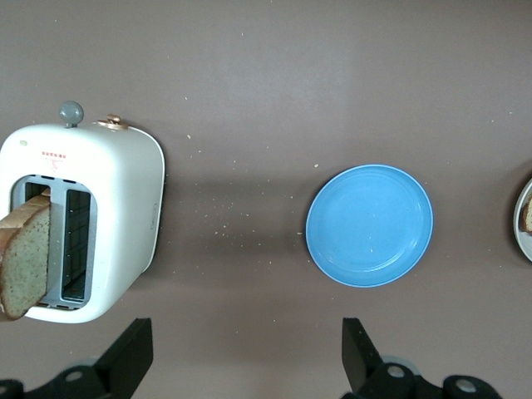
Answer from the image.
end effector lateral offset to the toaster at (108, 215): Left 15.9 cm
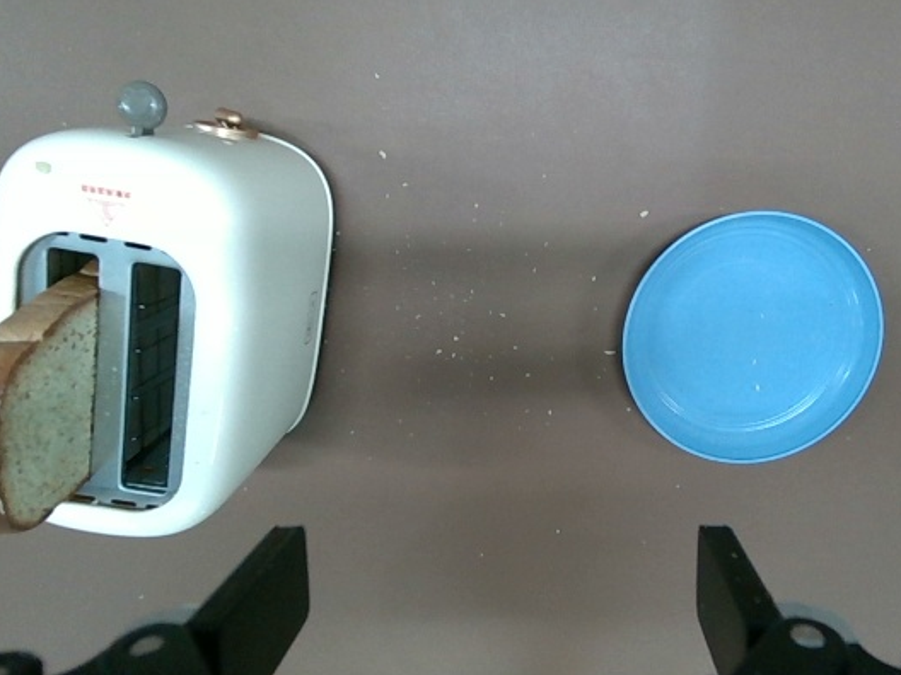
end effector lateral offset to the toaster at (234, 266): Left 15.0 cm
